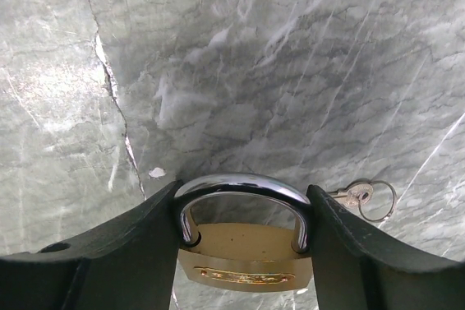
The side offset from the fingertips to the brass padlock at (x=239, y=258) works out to 0.3 centimetres to the left.
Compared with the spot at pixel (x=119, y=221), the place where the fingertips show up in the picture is higher.
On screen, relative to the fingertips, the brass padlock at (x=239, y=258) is lower.
